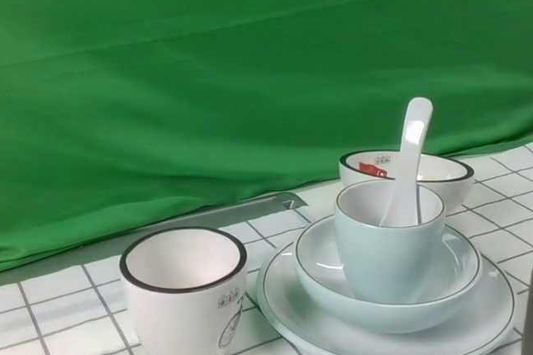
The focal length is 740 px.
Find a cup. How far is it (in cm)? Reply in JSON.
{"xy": [183, 266], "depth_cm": 48.1}
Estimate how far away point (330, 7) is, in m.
0.667
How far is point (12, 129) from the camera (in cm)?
57.1
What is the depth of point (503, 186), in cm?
73.5
